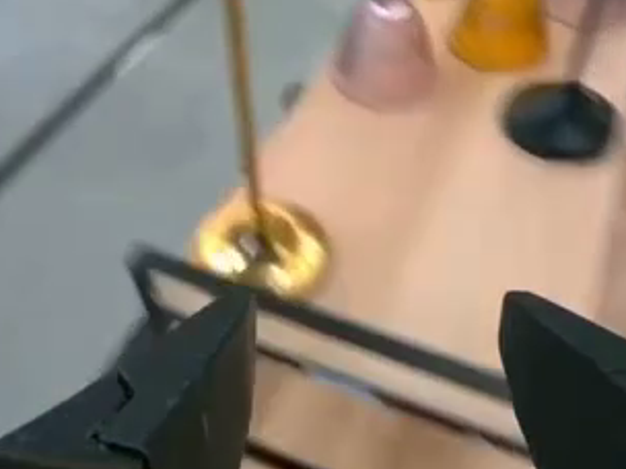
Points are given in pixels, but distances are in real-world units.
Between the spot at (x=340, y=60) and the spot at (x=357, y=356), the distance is 20 cm.
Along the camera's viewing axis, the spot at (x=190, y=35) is 219 cm out.
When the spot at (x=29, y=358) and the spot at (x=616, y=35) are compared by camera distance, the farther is the spot at (x=29, y=358).
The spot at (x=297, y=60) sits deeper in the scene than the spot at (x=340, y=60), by 168 cm.
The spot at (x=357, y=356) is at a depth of 30 cm.
